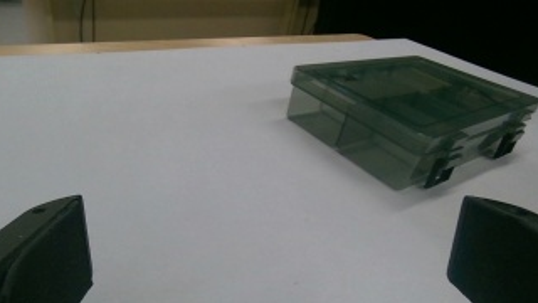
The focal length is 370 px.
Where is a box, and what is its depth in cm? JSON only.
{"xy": [409, 115], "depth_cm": 27.7}
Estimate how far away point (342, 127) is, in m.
0.288
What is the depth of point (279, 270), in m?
0.189
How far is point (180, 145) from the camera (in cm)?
27.3
